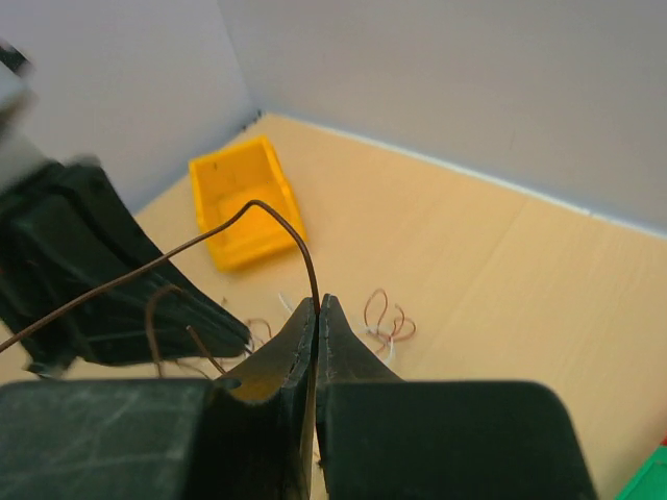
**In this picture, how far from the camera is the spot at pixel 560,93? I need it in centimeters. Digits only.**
43.9

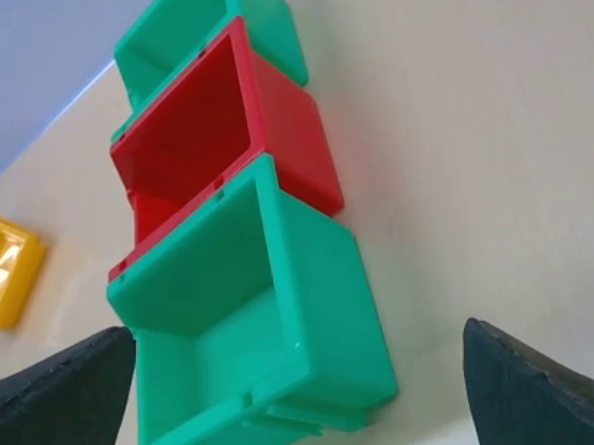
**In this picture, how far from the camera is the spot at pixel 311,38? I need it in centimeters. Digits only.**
42.4

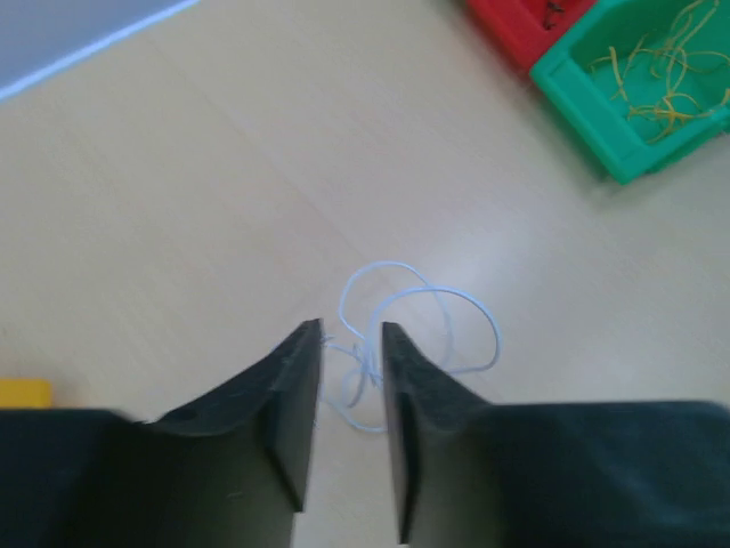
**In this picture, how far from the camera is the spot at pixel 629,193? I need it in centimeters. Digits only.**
35.8

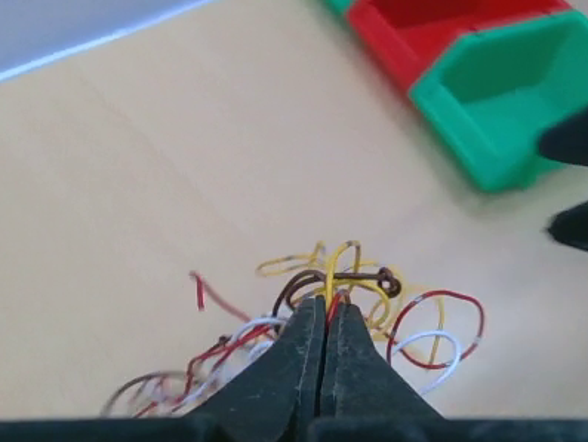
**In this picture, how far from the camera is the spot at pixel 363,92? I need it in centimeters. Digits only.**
54.9

